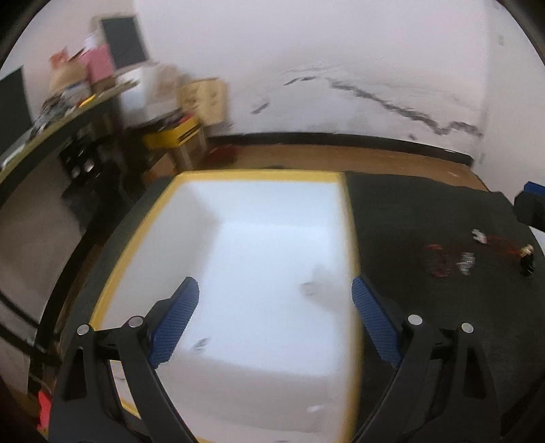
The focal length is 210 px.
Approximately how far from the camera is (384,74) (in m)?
1.067

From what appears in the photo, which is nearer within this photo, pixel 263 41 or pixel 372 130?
pixel 263 41

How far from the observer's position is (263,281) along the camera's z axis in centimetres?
28.2

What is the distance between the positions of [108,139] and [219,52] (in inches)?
39.82

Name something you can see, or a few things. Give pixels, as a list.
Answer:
- yellow box (351,239)

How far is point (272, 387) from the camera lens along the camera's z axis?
0.588ft

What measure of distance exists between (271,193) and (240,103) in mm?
1394

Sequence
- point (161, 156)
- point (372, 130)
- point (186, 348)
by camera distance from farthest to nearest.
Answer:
point (372, 130), point (161, 156), point (186, 348)

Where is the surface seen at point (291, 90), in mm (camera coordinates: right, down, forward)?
(125, -926, 1287)

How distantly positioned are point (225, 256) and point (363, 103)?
59.37 inches

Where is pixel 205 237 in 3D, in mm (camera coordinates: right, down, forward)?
(-117, 29, 345)

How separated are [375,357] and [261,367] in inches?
5.40

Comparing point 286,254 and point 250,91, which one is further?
point 250,91

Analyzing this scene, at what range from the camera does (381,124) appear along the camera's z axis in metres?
1.345

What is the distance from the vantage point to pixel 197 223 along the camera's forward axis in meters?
0.364

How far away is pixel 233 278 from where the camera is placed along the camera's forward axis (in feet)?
0.945

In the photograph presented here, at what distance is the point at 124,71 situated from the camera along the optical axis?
868 millimetres

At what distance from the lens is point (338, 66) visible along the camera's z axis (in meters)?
1.108
